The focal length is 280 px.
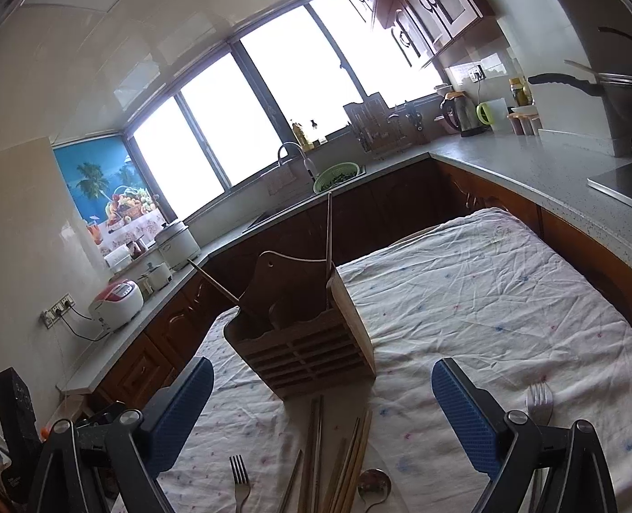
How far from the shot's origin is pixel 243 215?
82.82 inches

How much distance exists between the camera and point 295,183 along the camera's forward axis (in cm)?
191.6

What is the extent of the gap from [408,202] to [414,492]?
1.318 meters

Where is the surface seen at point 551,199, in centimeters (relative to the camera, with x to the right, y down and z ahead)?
(40.6, -11.0, 34.7)

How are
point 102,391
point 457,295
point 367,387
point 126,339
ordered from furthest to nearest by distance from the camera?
point 126,339 > point 102,391 > point 457,295 > point 367,387

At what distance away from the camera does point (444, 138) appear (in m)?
1.388

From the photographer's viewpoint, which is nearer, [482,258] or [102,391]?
[482,258]

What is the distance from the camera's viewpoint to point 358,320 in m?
0.335

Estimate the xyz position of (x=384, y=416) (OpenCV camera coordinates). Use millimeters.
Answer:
(73, 169, 254)

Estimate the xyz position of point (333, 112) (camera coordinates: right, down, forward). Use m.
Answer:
(0.121, -1.066, 1.854)

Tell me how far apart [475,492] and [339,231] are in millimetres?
1363

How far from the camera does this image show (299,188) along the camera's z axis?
6.312ft

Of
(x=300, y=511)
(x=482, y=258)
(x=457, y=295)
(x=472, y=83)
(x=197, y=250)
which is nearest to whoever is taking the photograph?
(x=300, y=511)

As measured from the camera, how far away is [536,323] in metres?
0.241

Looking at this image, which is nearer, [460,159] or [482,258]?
[482,258]

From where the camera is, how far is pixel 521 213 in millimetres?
519

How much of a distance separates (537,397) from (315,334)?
9.58 inches

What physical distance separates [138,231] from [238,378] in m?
2.062

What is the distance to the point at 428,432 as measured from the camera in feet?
0.694

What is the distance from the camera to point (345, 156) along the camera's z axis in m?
1.779

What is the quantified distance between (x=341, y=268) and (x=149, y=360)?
0.967 metres

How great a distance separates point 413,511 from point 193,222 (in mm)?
2424

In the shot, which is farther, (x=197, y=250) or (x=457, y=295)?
(x=197, y=250)
